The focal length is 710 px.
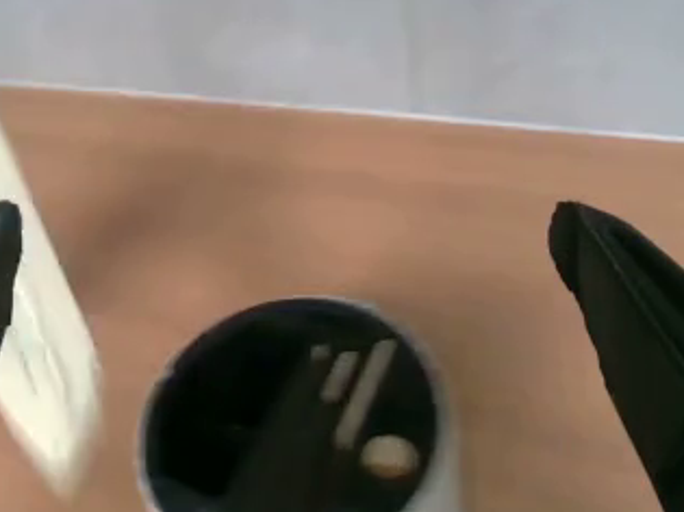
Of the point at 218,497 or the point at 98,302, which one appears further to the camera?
the point at 98,302

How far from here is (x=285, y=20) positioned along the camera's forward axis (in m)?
0.747

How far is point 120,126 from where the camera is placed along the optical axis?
962 mm

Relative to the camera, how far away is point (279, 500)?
1.023 ft

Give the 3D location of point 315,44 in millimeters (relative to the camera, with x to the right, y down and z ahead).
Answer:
(-31, -228, 758)

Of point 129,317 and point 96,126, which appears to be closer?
point 129,317

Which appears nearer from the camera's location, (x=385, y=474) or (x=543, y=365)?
(x=385, y=474)

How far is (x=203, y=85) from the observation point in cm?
86.1

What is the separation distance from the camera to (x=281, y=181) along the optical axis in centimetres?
80.3

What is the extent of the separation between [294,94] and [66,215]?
1.036ft

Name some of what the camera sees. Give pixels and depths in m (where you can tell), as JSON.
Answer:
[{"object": "holder", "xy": [285, 467], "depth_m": 0.323}, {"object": "knife", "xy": [29, 330]}]

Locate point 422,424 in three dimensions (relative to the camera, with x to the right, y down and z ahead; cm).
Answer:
(3.5, 7.7, 33.3)

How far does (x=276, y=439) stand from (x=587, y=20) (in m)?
0.484

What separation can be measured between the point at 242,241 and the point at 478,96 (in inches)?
11.14

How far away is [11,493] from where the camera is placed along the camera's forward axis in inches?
21.80

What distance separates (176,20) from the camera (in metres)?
0.800

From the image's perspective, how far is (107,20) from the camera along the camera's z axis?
838mm

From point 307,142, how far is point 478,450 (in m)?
0.443
